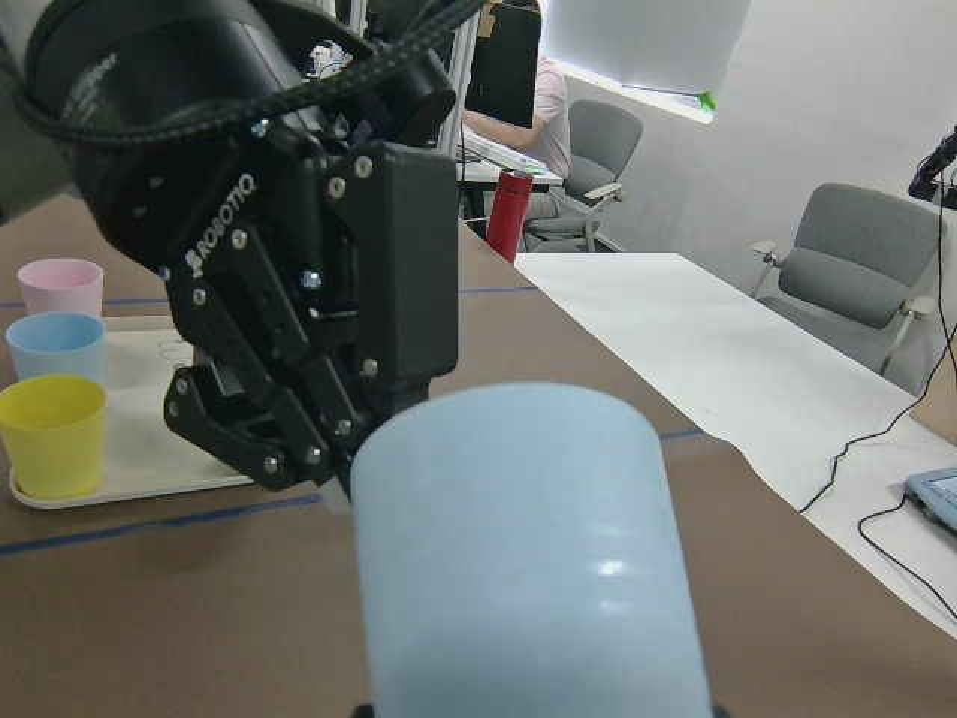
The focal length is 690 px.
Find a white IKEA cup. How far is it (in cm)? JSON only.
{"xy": [524, 575], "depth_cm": 13.5}
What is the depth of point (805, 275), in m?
2.47
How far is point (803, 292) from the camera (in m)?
2.49
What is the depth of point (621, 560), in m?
0.14
